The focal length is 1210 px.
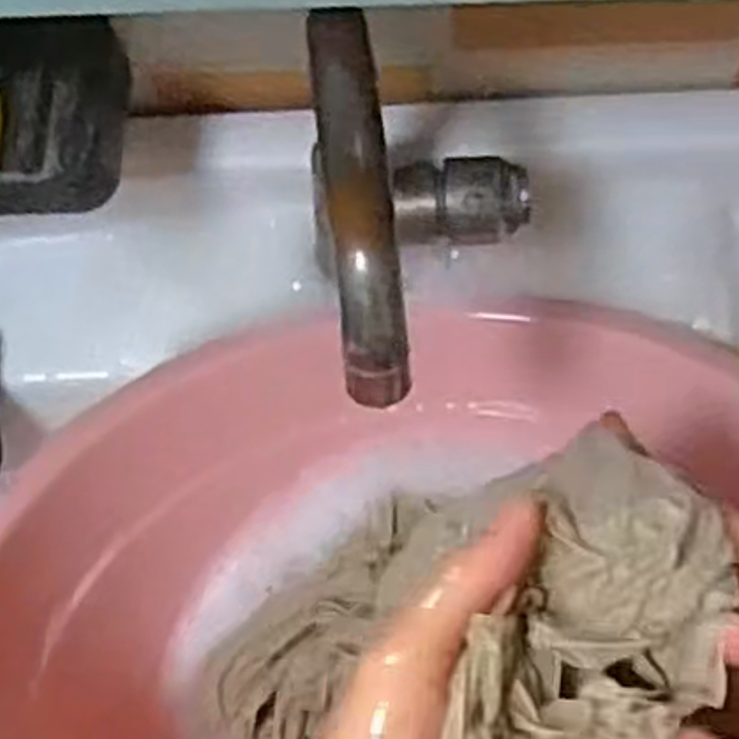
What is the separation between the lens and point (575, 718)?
0.335 meters

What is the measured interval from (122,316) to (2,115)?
0.446 ft

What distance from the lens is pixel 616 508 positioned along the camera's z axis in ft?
1.235

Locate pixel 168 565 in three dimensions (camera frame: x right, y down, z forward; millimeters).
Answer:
(-102, 100, 614)

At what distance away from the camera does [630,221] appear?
2.106ft

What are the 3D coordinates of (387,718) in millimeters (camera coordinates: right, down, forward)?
(5, 98, 333)

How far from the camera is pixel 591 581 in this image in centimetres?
36.1

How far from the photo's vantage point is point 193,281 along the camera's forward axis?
683 millimetres

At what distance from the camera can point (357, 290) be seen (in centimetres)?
40.2

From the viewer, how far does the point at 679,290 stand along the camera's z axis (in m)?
0.649

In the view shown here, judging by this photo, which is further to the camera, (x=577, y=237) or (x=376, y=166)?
(x=577, y=237)

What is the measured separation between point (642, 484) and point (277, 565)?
0.297 m

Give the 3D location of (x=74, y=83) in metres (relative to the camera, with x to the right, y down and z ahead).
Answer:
(-0.135, -0.130, 0.577)

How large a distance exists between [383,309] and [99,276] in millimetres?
315

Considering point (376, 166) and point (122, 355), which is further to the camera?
point (122, 355)

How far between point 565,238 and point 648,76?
0.092m

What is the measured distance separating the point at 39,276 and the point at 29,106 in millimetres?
128

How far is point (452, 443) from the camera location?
64.9 centimetres

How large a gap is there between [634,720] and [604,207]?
0.365 metres

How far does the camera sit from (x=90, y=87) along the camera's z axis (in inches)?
22.68
